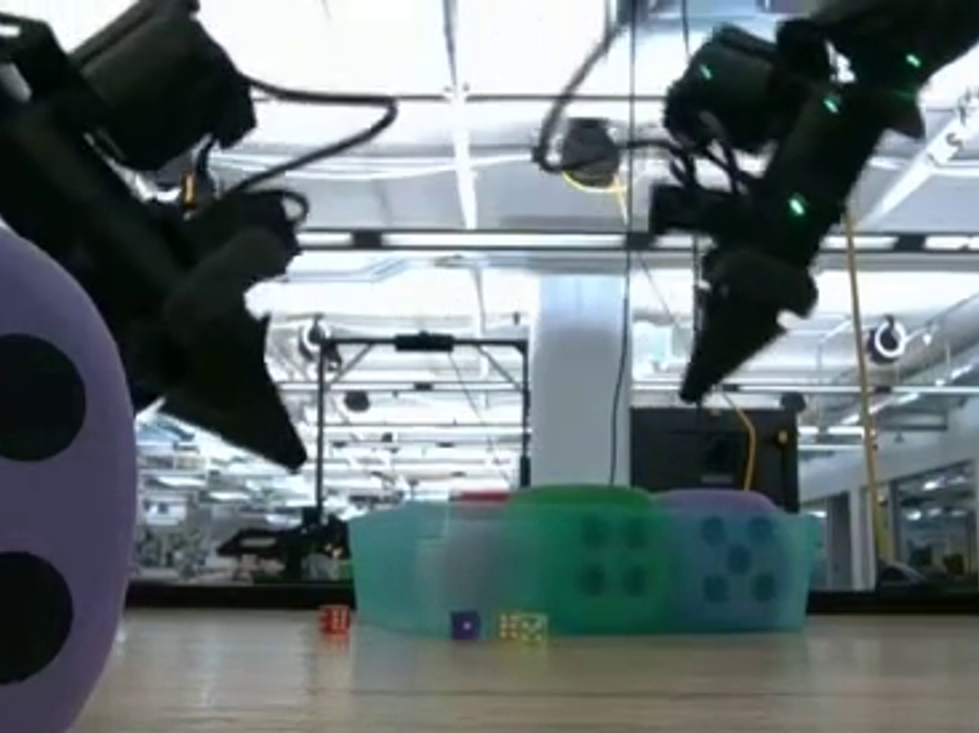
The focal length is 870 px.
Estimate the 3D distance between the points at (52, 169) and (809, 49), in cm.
42.1
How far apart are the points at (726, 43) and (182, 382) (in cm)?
40.7
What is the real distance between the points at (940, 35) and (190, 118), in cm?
41.8
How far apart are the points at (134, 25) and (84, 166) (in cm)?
7.6
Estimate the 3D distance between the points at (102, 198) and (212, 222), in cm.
5.0
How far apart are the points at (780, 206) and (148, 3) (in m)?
0.361
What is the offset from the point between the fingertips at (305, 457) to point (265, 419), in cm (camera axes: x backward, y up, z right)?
1.9, 1.9, -1.6
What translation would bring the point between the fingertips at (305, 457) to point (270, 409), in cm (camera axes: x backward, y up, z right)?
1.8, 2.4, -1.4
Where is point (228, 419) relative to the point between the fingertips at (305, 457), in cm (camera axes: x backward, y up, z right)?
2.8, 1.8, -3.3
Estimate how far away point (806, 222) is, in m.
0.523
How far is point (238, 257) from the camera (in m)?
0.366
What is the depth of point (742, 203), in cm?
52.6
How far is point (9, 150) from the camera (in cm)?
39.3
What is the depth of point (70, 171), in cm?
40.2
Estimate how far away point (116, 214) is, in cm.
40.8
